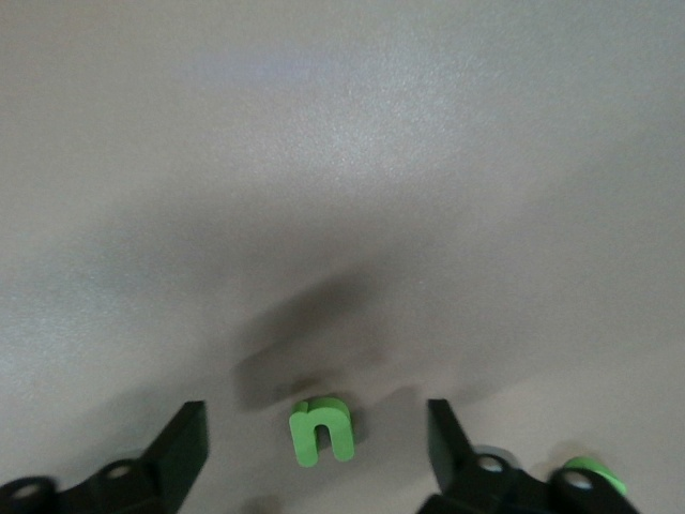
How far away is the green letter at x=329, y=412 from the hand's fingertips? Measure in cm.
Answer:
1.0 centimeters
